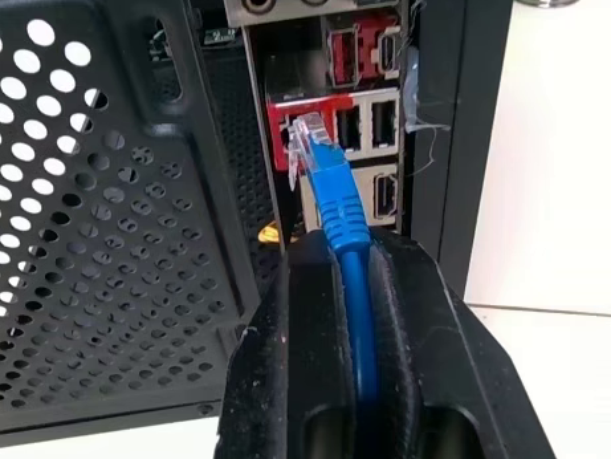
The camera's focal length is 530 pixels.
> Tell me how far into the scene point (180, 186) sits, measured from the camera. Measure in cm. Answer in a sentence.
Along the camera's viewing axis, point (180, 186) is 13.3 centimetres out.
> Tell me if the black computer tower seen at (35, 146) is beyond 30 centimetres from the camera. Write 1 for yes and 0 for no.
0
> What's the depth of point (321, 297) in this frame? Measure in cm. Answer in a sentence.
In camera coordinates, point (321, 297) has a depth of 7.1 centimetres.
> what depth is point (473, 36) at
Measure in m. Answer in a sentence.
Looking through the camera, point (473, 36) is about 0.115 metres away.
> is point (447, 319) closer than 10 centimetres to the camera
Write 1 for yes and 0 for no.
1
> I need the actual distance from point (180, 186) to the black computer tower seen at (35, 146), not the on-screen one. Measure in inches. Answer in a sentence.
Taking depth into account, point (180, 186) and the black computer tower seen at (35, 146) are 1.4 inches apart.
